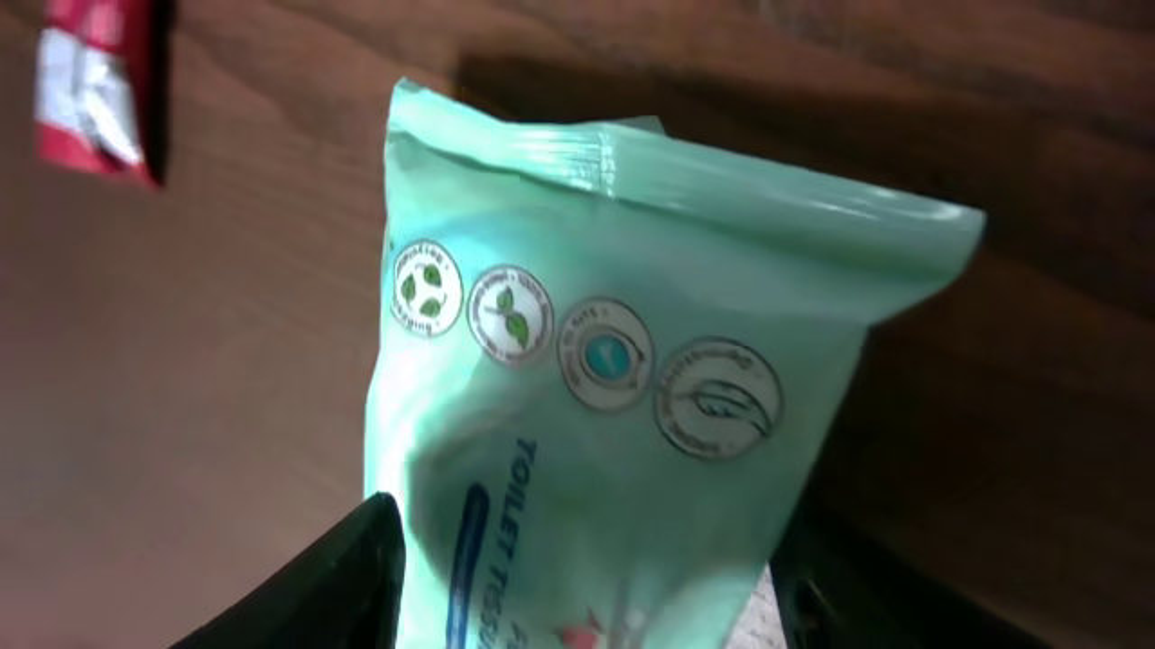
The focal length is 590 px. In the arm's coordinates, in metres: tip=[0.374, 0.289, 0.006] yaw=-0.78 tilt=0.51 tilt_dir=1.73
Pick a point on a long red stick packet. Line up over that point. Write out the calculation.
Long red stick packet: pixel (94, 74)
Where the gripper would land: (571, 536)
Gap right in the picture ≈ -0.117 m
Gap up in the picture ≈ 0.084 m
Picture right, in the arm's axes = (cos(yaw), sin(yaw)) = (cos(-0.78), sin(-0.78)) = (0.711, -0.703)
Picture up, in the arm's axes = (-sin(yaw), cos(yaw)) = (0.703, 0.711)
Move = gap right × picture right + gap up × picture up = -0.117 × (0.711, -0.703) + 0.084 × (0.703, 0.711) = (-0.024, 0.142) m
Target = tip + move = (0.374, 0.289) + (-0.024, 0.142) = (0.350, 0.431) m
Length of the move = √((-0.024)² + 0.142²) = 0.144 m
Lined up before moving (within 0.02 m)? 0.144 ≥ 0.02, so no
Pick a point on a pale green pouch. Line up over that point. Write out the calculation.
Pale green pouch: pixel (643, 280)
Where the gripper would land: (571, 536)
Gap right in the picture ≈ 0.014 m
Gap up in the picture ≈ 0.042 m
Picture right, in the arm's axes = (cos(yaw), sin(yaw)) = (cos(-0.78), sin(-0.78)) = (0.711, -0.703)
Picture up, in the arm's axes = (-sin(yaw), cos(yaw)) = (0.703, 0.711)
Move = gap right × picture right + gap up × picture up = 0.014 × (0.711, -0.703) + 0.042 × (0.703, 0.711) = (0.039, 0.020) m
Target = tip + move = (0.374, 0.289) + (0.039, 0.020) = (0.413, 0.309) m
Length of the move = √(0.039² + 0.020²) = 0.044 m
Lined up before moving (within 0.02 m)? 0.044 ≥ 0.02, so no
